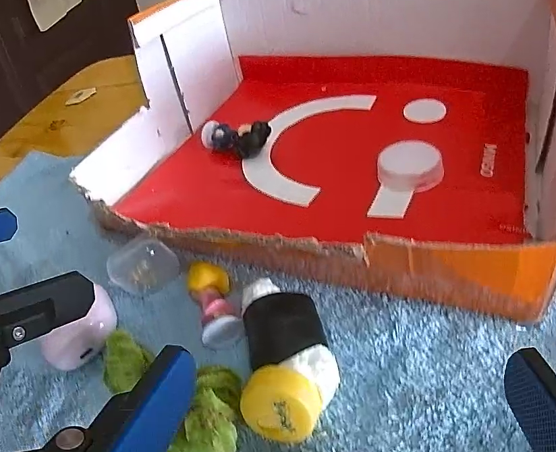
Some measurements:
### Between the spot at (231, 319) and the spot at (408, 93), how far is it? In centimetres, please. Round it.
About 23 cm.

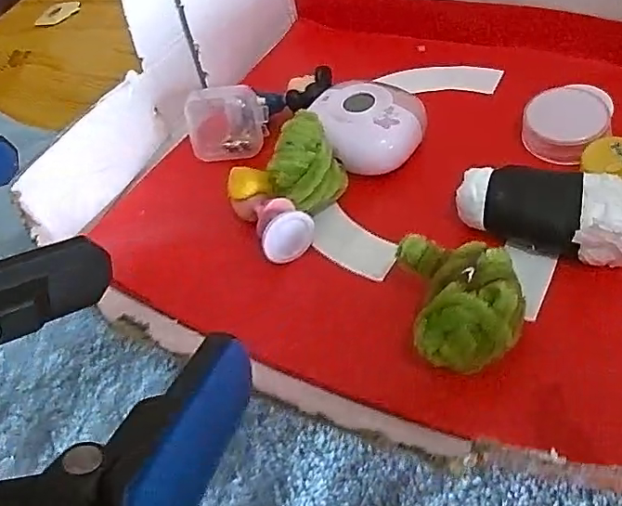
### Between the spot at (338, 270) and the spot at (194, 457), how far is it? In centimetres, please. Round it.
About 13 cm.

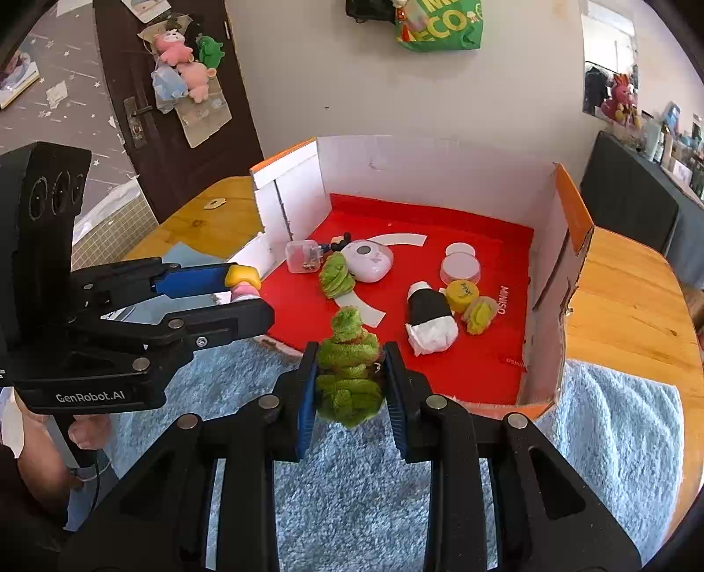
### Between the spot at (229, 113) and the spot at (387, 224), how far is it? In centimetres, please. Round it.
About 145 cm.

